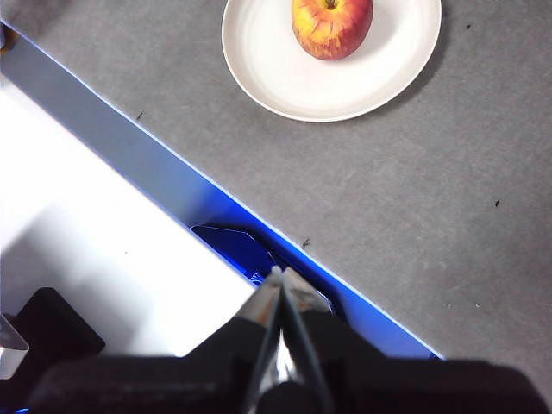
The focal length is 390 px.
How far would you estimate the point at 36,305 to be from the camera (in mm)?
390

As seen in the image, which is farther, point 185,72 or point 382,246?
point 185,72

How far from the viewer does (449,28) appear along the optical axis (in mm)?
361

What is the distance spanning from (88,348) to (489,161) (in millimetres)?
408

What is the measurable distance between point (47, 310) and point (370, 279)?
0.316 meters

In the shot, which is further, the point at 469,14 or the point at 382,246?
the point at 469,14

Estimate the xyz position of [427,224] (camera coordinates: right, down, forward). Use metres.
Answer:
(0.123, 0.016, 0.332)

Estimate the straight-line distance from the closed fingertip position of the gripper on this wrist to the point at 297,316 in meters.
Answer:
0.036

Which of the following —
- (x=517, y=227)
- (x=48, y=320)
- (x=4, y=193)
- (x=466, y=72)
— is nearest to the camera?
(x=517, y=227)

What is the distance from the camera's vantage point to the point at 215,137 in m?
0.385

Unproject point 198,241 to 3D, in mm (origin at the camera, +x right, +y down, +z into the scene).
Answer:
(-81, 34, 374)

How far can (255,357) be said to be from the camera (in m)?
0.080

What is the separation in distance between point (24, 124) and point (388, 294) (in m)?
0.419

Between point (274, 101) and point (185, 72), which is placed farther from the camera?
point (185, 72)

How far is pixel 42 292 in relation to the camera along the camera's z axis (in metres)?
0.394

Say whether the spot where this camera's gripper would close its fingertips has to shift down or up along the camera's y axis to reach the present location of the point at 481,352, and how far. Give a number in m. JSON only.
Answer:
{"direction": "down", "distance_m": 0.089}

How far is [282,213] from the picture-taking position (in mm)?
359

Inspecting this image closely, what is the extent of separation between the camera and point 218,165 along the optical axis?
379mm

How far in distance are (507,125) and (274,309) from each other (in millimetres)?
316

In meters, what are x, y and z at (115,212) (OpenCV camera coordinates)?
(-0.166, 0.007, 0.385)

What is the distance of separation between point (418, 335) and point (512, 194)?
140 millimetres

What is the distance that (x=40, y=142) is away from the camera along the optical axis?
0.418 metres

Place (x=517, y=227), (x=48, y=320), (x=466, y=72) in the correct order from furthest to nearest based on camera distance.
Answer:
1. (x=48, y=320)
2. (x=466, y=72)
3. (x=517, y=227)

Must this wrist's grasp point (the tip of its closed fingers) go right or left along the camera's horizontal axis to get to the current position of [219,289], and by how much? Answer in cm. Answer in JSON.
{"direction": "left", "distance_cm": 5.7}

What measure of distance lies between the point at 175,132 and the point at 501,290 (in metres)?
0.327

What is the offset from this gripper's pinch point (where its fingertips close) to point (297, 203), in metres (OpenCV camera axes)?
(0.014, -0.027, 0.224)

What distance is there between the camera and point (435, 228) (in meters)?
0.331
